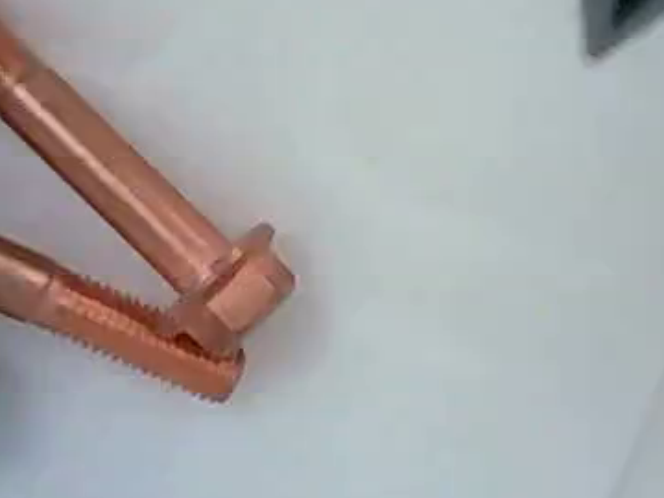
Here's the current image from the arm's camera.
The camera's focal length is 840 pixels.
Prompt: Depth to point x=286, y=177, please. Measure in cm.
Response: 23.9cm or so.

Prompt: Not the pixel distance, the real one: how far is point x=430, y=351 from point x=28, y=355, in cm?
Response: I get 11.1cm.

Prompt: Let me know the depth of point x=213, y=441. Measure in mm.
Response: I'd estimate 227mm.

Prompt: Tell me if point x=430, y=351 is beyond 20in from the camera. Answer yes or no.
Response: no

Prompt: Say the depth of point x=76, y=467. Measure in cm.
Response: 21.8cm or so.

